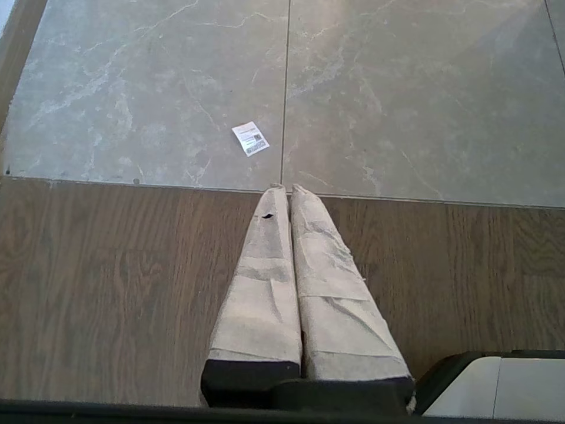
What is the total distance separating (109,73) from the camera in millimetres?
827

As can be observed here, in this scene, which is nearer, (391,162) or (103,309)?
(103,309)

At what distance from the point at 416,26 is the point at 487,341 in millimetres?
699

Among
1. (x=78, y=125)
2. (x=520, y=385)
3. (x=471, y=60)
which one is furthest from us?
(x=471, y=60)

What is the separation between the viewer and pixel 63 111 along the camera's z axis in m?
0.779

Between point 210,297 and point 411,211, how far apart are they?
40.5 cm

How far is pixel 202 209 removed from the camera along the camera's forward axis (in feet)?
2.351

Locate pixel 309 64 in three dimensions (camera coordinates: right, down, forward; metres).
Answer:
(0.057, -0.328, 0.865)

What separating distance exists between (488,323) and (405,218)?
0.222 metres

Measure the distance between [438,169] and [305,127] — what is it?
10.88 inches

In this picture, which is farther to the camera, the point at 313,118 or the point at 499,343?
the point at 313,118

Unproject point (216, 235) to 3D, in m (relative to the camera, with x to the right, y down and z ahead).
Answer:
(-0.124, 0.044, 0.699)

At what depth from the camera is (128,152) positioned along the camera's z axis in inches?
29.62

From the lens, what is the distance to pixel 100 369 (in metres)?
0.596

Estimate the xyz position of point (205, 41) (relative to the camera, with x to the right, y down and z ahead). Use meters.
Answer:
(-0.180, -0.393, 0.877)

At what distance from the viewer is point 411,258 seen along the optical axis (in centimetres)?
70.9

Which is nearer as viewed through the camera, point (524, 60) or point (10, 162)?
point (10, 162)

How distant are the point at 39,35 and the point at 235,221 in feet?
2.184

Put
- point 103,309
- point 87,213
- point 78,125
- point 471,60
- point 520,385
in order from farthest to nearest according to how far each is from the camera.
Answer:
1. point 471,60
2. point 78,125
3. point 87,213
4. point 103,309
5. point 520,385

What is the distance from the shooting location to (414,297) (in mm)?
683

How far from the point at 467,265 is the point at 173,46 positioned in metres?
0.769

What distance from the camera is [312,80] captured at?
84.8cm

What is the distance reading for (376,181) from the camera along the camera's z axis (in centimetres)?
76.3
